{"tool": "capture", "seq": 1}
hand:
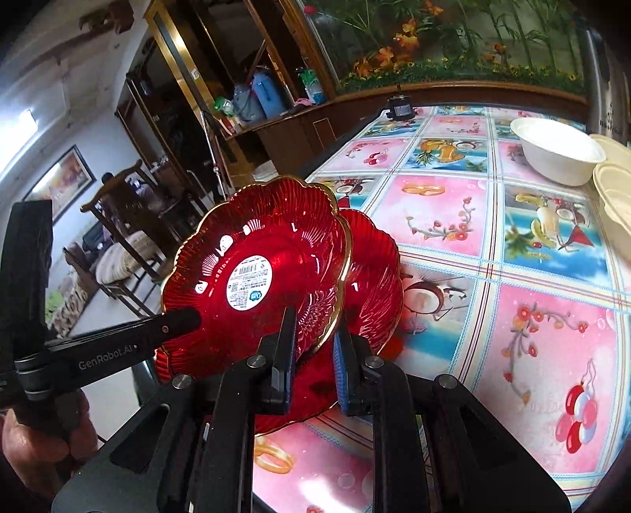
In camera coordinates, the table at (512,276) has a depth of 13.8 cm.
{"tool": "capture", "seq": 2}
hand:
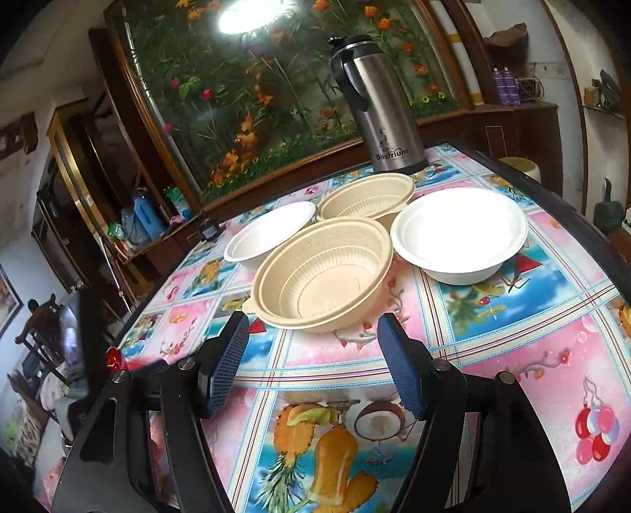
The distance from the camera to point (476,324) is 14.8 cm.
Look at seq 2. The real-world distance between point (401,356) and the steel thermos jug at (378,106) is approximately 43.0 cm.
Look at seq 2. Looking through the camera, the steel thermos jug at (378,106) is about 36.7 cm away.
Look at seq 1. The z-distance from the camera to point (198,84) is 149.0 cm.
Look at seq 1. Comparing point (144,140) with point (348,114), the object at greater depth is point (144,140).
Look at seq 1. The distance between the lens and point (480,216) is 19.3 cm.
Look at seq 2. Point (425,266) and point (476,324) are 6.2 cm apart.
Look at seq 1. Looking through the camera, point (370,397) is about 6.5 cm away.
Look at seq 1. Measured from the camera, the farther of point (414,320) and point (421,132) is point (421,132).
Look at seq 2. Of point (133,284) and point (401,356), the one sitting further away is point (133,284).
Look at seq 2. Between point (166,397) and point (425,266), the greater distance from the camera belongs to point (425,266).
